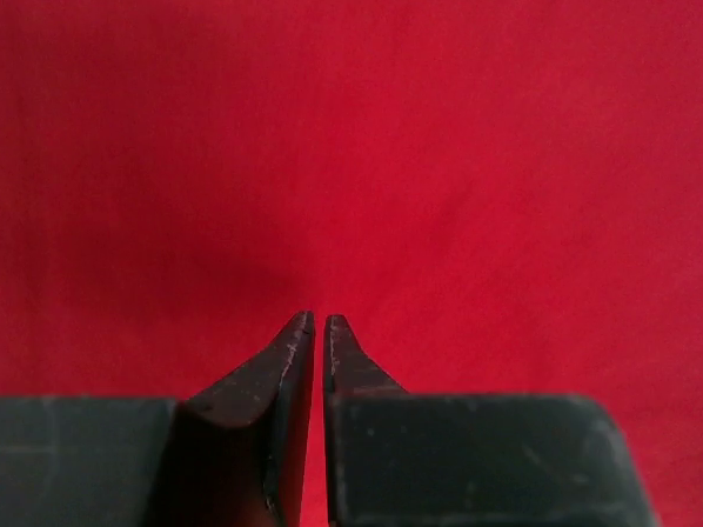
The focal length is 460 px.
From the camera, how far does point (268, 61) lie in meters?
0.15

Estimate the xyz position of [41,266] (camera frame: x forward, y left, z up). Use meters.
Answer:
(0.152, 0.106, -0.001)

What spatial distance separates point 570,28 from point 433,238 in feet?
0.28

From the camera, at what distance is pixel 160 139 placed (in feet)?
0.48

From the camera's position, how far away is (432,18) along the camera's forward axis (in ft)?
0.50

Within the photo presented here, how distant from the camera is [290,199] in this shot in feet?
0.53

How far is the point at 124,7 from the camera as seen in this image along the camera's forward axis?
0.13m

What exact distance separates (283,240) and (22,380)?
0.362 feet

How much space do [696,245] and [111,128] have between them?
0.776 ft

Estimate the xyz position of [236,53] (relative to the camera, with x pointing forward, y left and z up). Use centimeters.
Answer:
(14.3, 3.6, 6.5)

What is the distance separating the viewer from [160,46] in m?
0.14

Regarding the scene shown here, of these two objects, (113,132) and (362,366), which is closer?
(362,366)

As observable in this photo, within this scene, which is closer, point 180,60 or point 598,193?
point 180,60

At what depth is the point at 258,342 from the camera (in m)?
0.18

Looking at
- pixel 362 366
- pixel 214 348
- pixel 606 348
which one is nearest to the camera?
pixel 362 366

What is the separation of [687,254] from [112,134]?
233 millimetres

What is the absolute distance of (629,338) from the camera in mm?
216

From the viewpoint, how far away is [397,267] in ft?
0.59

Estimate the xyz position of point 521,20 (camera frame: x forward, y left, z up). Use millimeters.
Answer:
(158, -57, 82)

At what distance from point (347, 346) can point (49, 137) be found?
4.43 inches

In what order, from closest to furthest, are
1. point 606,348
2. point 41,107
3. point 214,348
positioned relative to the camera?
point 41,107
point 214,348
point 606,348

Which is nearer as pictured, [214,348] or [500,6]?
[500,6]

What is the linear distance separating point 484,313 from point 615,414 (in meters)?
0.10
